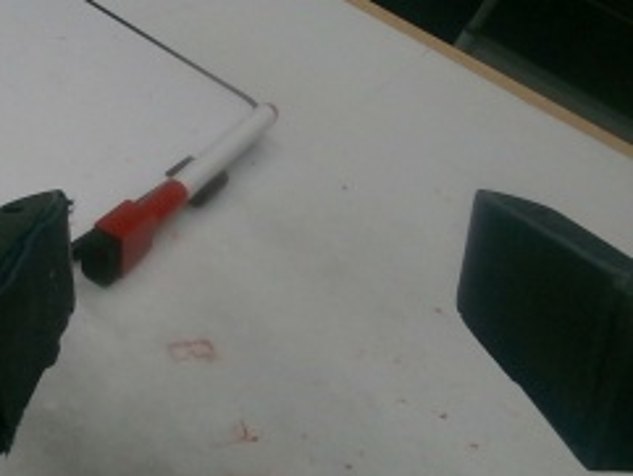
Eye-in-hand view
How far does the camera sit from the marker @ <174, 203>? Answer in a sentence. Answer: The camera is separated from the marker @ <174, 203> by 0.189 metres.
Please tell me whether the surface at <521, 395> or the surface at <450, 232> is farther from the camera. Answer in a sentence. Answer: Out of the surface at <521, 395> and the surface at <450, 232>, the one further from the camera is the surface at <450, 232>.
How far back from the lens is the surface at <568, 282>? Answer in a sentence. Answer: The surface at <568, 282> sits 0.084 metres from the camera.
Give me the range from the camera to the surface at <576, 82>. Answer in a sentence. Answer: The surface at <576, 82> has a depth from the camera of 1.543 metres.
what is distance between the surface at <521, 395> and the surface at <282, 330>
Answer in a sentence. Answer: The actual distance between the surface at <521, 395> and the surface at <282, 330> is close to 0.088 metres.
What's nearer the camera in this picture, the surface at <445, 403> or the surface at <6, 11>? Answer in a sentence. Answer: Between the surface at <445, 403> and the surface at <6, 11>, the one closer to the camera is the surface at <445, 403>.
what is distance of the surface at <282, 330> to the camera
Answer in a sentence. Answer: Measured from the camera, the surface at <282, 330> is 0.186 metres away.
